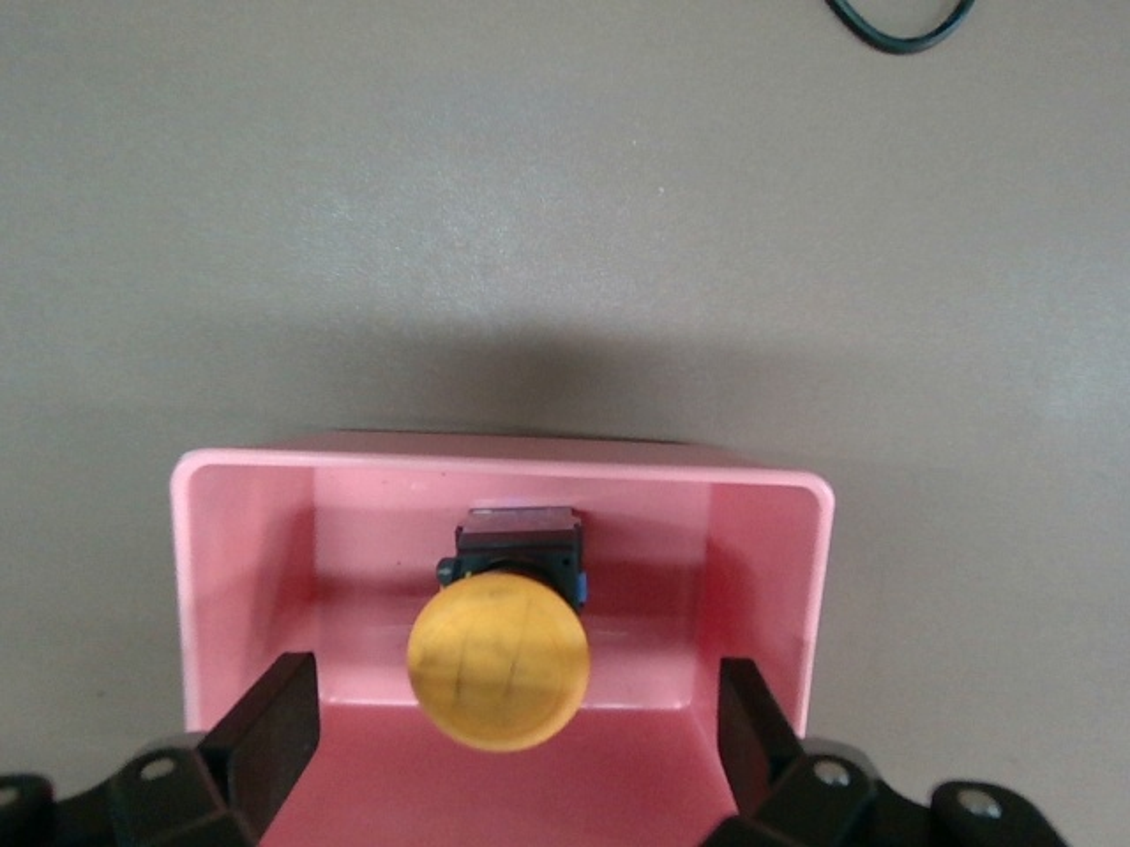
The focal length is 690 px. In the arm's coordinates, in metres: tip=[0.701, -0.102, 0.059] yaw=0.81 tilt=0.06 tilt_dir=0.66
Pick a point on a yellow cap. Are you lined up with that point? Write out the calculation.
Yellow cap: pixel (498, 662)
Where the gripper would land: (524, 674)
Offset right in the picture ≈ -0.005 m
Offset up in the picture ≈ 0.016 m
Picture right, in the arm's axes = (cos(yaw), sin(yaw)) = (cos(0.81), sin(0.81)) = (0.689, 0.724)
Picture up, in the arm's axes = (-sin(yaw), cos(yaw)) = (-0.724, 0.689)
Move = offset right · picture right + offset up · picture up = -0.005 · (0.689, 0.724) + 0.016 · (-0.724, 0.689) = (-0.015, 0.007) m
New position = tip + move = (0.701, -0.102) + (-0.015, 0.007) = (0.686, -0.095) m
Distance to move = √((-0.015)² + 0.007²) = 0.017 m
Lined up (within 0.02 m)? 0.017 < 0.02, so yes
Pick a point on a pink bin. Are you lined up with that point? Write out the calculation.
Pink bin: pixel (505, 461)
Where the gripper would land: (524, 674)
Offset right in the picture ≈ -0.003 m
Offset up in the picture ≈ 0.054 m
Picture right, in the arm's axes = (cos(yaw), sin(yaw)) = (cos(0.81), sin(0.81)) = (0.689, 0.724)
Picture up, in the arm's axes = (-sin(yaw), cos(yaw)) = (-0.724, 0.689)
Move = offset right · picture right + offset up · picture up = -0.003 · (0.689, 0.724) + 0.054 · (-0.724, 0.689) = (-0.041, 0.035) m
New position = tip + move = (0.701, -0.102) + (-0.041, 0.035) = (0.660, -0.067) m
Distance to move = √((-0.041)² + 0.035²) = 0.054 m
Lined up (within 0.02 m)? 0.054 ≥ 0.02, so no
